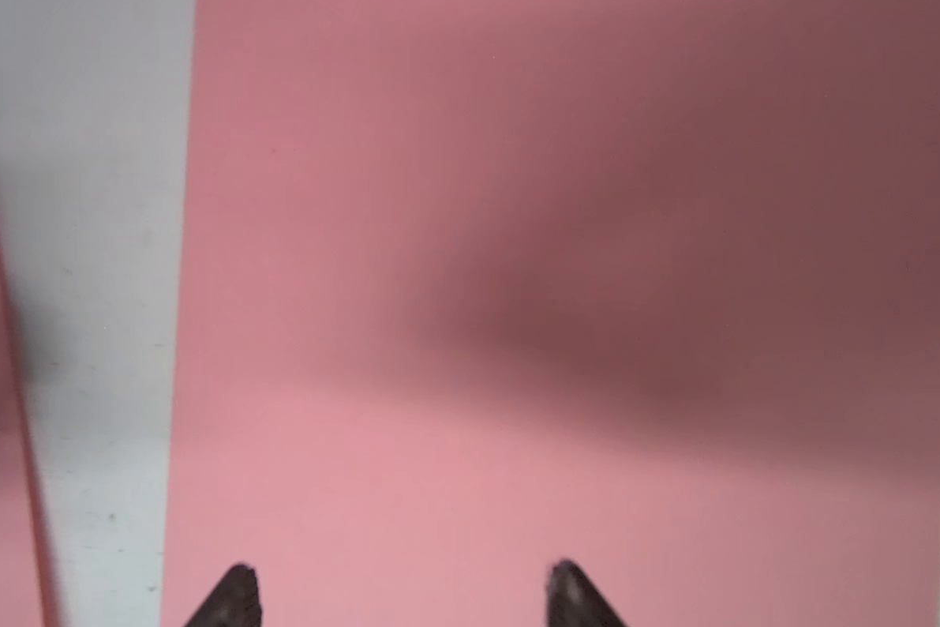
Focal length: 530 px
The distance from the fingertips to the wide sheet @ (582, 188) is 10.2 cm.
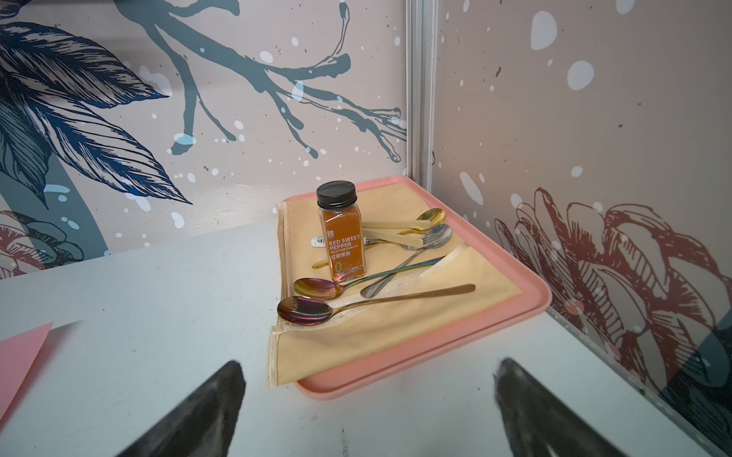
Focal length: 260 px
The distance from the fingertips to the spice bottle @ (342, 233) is 19.2 cm.
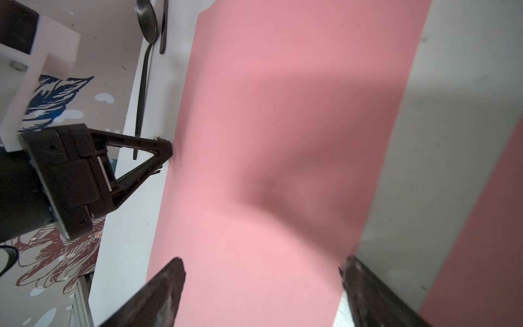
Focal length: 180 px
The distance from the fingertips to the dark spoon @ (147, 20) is 30.7 cm.
